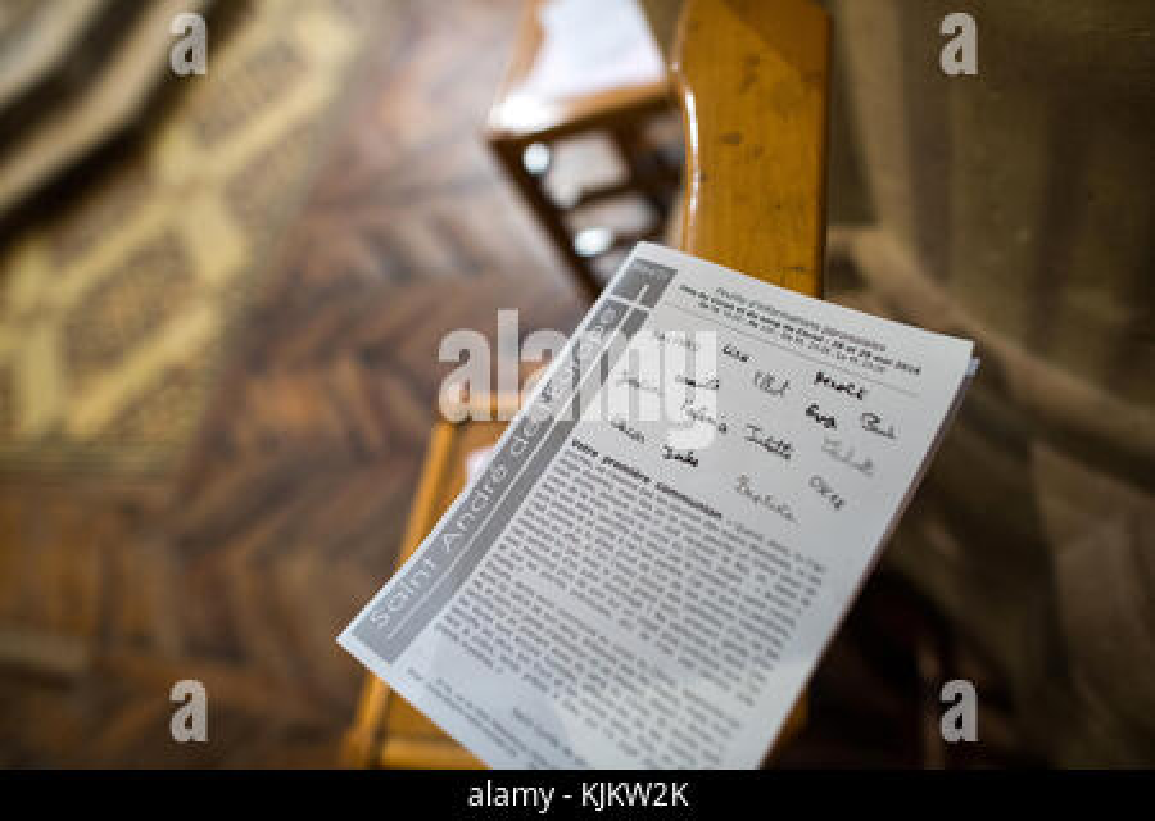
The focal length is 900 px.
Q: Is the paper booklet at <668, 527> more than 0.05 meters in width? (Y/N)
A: Y.
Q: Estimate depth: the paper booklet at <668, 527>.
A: 12.1 inches.
